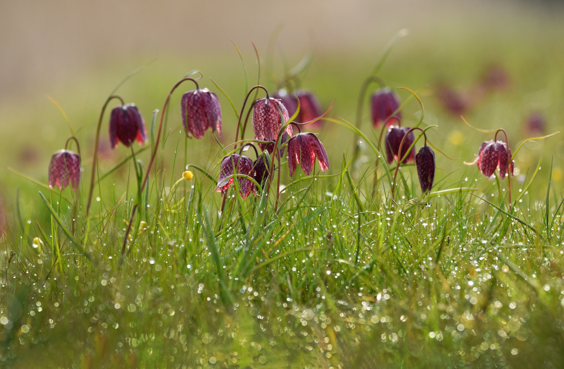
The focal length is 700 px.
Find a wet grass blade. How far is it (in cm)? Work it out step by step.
Pixel: (65, 228)
Edges: (39, 191), (88, 259)
Span in pixels = √((88 - 39)² + (259 - 191)²) = 84 px
Physical span ≈ 5.6 cm
Distance from the camera = focal length · physical span / span in pixels = 700 · 5.6 / 84 = 46.7 cm
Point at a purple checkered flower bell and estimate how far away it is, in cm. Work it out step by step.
Pixel: (269, 121)
Edges: (267, 150), (271, 97)
Span in pixels = √((271 - 267)² + (150 - 97)²) = 53 px
Physical span ≈ 3.9 cm
Distance from the camera = focal length · physical span / span in pixels = 700 · 3.9 / 53 = 51.5 cm
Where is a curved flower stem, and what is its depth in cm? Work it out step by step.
Pixel: (151, 159)
Edges: (121, 254), (184, 78)
Span in pixels = √((184 - 121)² + (254 - 78)²) = 187 px
Physical span ≈ 13.3 cm
Distance from the camera = focal length · physical span / span in pixels = 700 · 13.3 / 187 = 49.8 cm
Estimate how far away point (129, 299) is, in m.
0.411
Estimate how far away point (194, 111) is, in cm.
52.3
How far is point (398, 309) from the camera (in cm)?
40.6
